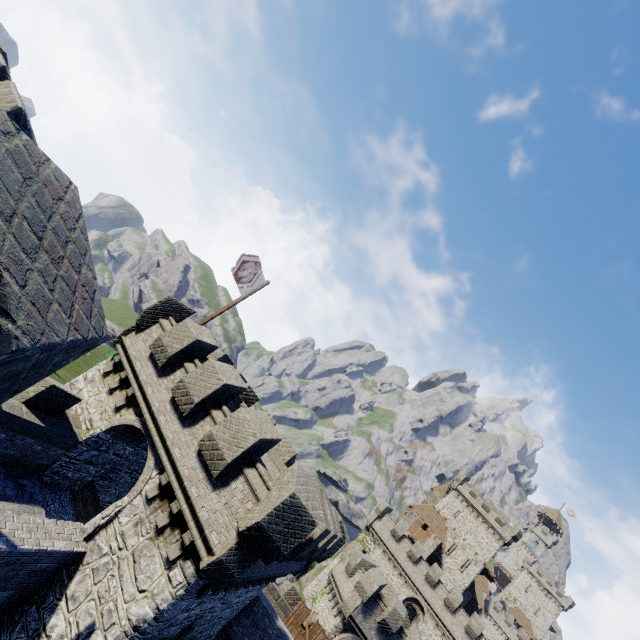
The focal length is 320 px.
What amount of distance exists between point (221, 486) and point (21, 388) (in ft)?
28.9

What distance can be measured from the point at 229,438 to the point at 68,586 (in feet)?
19.7

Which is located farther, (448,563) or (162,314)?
(448,563)

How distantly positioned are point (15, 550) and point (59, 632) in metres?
3.01

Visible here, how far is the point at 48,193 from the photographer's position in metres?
2.10

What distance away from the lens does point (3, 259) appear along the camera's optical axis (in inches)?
59.2

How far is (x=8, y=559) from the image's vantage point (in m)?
7.82

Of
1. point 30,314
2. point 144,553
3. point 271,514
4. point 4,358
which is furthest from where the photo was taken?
point 144,553

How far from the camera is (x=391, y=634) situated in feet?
81.9

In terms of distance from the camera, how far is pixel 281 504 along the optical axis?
887cm

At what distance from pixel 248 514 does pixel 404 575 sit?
44225 mm

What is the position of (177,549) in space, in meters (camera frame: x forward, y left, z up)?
(9.34, 4.16, -6.70)

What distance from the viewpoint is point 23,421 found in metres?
9.86

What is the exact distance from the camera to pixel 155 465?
1102 centimetres

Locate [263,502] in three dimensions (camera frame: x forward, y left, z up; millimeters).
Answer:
(9273, 1637, -5289)

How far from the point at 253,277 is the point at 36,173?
529 inches

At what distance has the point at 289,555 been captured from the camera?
34.1 ft

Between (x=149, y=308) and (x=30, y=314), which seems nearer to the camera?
(x=30, y=314)

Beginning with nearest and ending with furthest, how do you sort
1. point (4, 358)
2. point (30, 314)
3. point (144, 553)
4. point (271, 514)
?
point (4, 358) < point (30, 314) < point (271, 514) < point (144, 553)

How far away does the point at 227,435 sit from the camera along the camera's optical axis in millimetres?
10281

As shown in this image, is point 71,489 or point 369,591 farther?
point 369,591

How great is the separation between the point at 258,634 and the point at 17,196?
27.9m

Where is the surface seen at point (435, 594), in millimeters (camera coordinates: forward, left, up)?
(39750, -14347, -34098)
